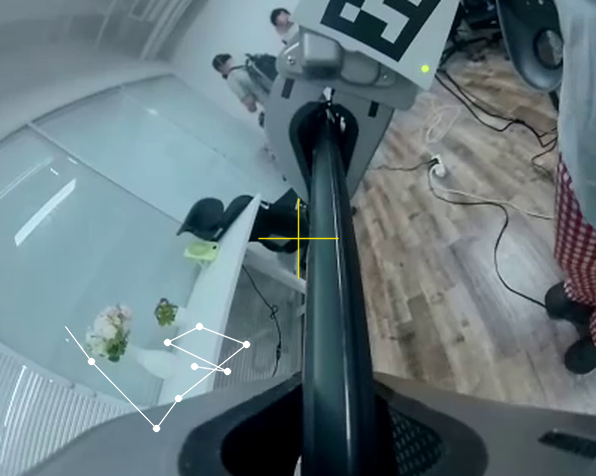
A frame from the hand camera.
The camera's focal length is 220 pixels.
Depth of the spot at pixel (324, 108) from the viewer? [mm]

177

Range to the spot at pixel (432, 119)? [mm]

1681

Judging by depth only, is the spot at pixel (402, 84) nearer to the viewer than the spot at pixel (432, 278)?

yep

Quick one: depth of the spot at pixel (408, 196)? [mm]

1453

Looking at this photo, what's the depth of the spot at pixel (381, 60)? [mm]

111

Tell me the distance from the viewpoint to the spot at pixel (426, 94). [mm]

1960

